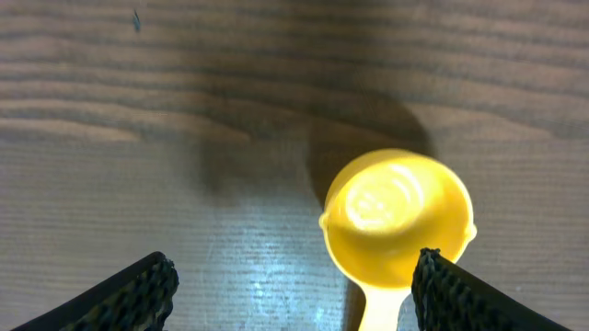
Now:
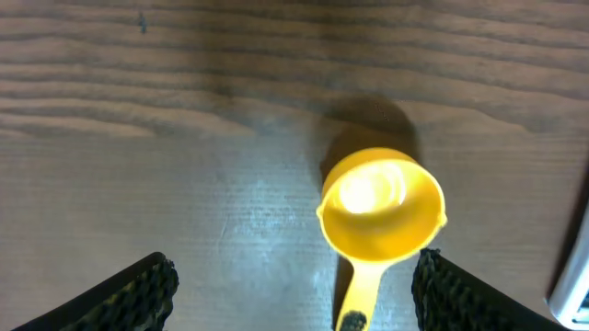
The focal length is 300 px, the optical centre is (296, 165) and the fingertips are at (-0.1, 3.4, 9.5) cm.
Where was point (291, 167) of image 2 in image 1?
[289, 177]
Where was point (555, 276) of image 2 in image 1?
out of view
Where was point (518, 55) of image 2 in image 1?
[534, 55]
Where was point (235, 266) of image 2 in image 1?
[222, 299]
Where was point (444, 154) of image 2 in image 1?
[463, 164]
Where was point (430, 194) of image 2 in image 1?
[454, 200]
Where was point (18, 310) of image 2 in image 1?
out of view
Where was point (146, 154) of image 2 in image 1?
[129, 162]
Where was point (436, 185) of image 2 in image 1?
[462, 185]
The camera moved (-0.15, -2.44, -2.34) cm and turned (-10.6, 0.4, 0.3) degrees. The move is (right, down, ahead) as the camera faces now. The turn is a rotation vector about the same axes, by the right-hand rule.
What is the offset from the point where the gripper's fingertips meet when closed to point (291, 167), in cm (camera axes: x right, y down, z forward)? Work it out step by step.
In image 1: (289, 177)
Lens distortion: small
Without the rotation = (289, 177) rotated by (10.6, -0.4, -0.3) degrees = (287, 121)
Shift in y = 121 - 167 = -46 px
Pixels from centre = 121 - 165 = -44 px
Depth = (focal length · move down - pixels from centre · move ahead) / shift = (300 · (-2.44) - (-44) · (-2.34)) / (-46) = (-732 - 102.96) / (-46) = -834.96 / (-46) = 18.2 cm
Right of the camera = (x - centre x) · depth / focal length = (291 - 296) · 18.2 / 300 = -0.3 cm
Down from the camera = (y - centre y) · depth / focal length = (167 - 165) · 18.2 / 300 = 0.1 cm
From the fingertips = (right, down, depth) - fingertips = (-0.3, 0.1, 18.2) - (-0.1, 3.4, 9.5) = (-0.2, -3.3, 8.7) cm
Between the fingers? no
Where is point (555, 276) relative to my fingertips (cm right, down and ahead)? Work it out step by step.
In image 1: out of view, so can't triangulate
Depth by eye ≈ 20.4 cm
Right of the camera ≈ 17.8 cm
Down from the camera ≈ 7.6 cm
From the fingertips = (right, down, depth) - fingertips = (17.8, 7.6, 20.4) - (-0.1, 3.4, 9.5) = (17.9, 4.2, 10.9) cm
Between the fingers? no
